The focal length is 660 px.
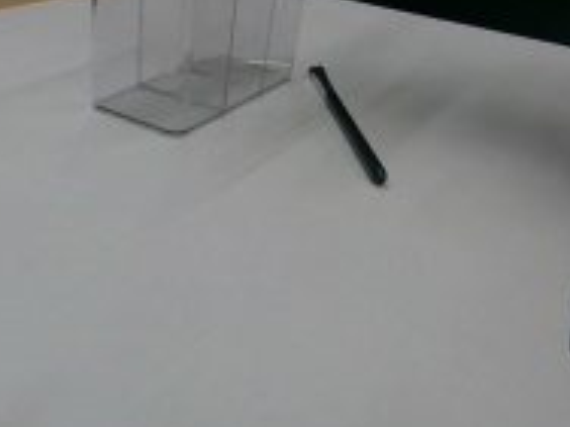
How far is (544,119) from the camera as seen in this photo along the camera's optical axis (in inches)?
17.27

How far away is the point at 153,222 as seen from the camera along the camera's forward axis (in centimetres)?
26.4

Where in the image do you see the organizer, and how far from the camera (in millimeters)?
(198,10), 315 millimeters

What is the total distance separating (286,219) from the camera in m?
0.281

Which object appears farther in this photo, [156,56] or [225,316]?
[156,56]

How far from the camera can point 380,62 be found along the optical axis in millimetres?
501

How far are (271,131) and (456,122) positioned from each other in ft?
0.399

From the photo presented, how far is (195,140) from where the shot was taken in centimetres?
33.8

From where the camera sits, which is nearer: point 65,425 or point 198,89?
point 65,425

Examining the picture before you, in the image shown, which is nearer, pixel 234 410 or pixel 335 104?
pixel 234 410

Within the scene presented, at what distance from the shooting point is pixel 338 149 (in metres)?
0.353

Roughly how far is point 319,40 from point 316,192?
0.256m

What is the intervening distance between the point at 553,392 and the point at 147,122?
8.96 inches

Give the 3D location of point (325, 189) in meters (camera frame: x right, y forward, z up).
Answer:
(0.018, 0.312, 0.011)

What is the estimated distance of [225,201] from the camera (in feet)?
0.942

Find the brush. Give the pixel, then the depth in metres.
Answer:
[350, 122], 0.365 metres

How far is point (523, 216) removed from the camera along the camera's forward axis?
0.317 m

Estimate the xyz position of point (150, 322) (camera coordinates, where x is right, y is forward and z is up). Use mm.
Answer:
(-44, 211, -36)

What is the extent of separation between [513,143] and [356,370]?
0.235 metres
